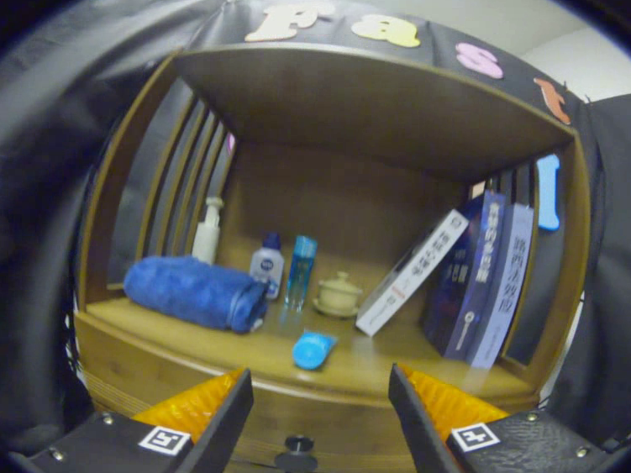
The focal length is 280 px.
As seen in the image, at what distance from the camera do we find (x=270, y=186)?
572mm

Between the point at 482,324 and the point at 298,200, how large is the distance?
42.9 centimetres

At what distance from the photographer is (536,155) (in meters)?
0.309

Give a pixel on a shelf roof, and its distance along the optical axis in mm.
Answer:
(368, 105), 352 mm

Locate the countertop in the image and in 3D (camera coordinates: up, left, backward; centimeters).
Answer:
[368, 365], at (-15.5, -5.6, -25.6)

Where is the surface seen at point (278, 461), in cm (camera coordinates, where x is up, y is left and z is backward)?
(-20.3, 3.3, -14.5)

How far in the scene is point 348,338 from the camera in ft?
1.112

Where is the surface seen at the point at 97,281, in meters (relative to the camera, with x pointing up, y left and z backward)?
(-0.049, 0.248, -0.236)

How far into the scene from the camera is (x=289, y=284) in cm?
46.8

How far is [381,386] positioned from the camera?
210 millimetres

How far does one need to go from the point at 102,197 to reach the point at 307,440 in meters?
0.339

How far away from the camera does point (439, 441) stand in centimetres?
5.9

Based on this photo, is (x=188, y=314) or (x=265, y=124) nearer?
(x=188, y=314)

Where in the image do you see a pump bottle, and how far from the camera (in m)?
[207,231], 0.465 m

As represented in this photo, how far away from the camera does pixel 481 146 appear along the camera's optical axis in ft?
1.194

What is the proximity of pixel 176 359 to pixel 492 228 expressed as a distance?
405 mm

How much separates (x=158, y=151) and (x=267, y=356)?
637mm

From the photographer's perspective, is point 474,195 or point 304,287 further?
point 474,195

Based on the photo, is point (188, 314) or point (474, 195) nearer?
point (188, 314)

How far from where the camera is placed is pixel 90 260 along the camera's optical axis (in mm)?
222

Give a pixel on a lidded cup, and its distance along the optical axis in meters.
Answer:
(338, 294), 0.438 meters

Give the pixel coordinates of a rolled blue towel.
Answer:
(196, 291)
